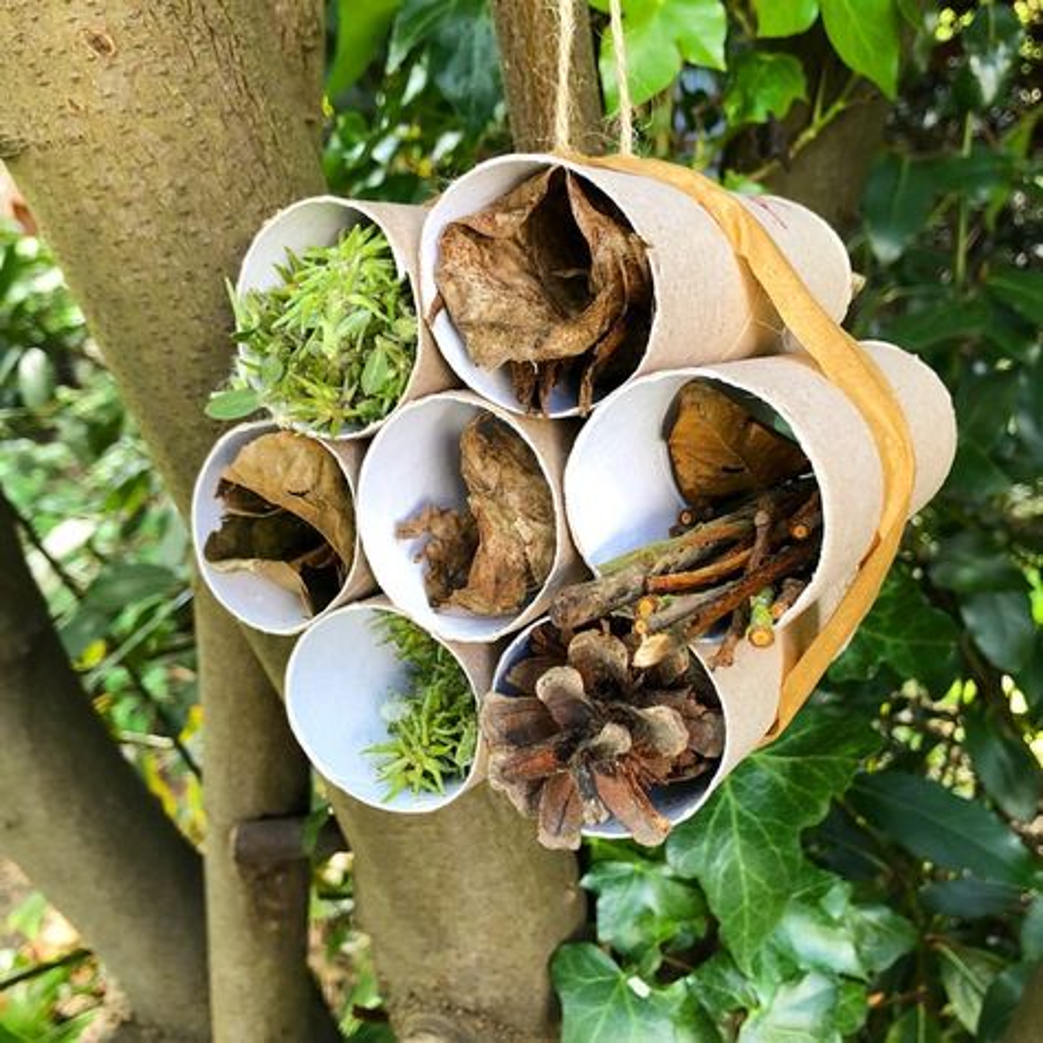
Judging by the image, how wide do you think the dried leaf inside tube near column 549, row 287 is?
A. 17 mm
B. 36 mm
B
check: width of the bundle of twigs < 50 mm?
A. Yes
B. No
A
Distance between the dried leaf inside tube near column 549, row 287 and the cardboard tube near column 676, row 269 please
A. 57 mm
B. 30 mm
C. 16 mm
B
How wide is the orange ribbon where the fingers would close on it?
8 mm.
